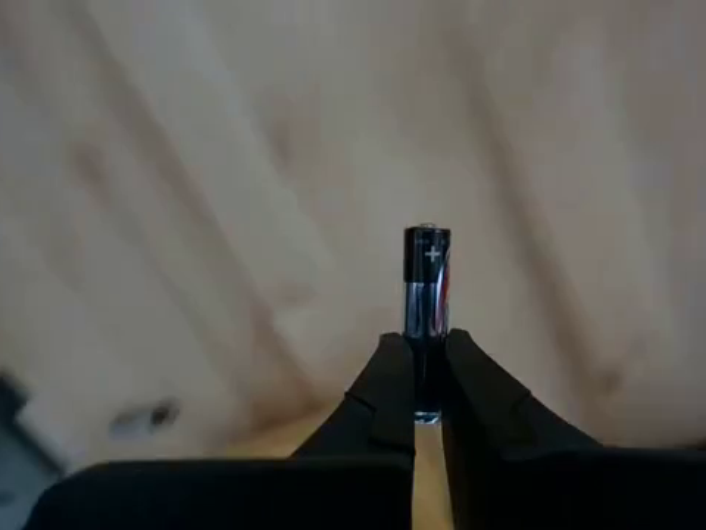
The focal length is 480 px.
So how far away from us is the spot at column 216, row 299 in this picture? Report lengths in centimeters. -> Depth: 25.6 cm.
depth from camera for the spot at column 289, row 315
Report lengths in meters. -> That's 0.254 m.
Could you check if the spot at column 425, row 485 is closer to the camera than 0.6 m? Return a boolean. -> true
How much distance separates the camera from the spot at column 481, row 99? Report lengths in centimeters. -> Roughly 19.4 cm.
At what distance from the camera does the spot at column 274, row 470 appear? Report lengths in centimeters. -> The spot at column 274, row 470 sits about 3.6 cm away.
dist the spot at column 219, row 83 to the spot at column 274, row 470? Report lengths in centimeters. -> About 20.0 cm apart.
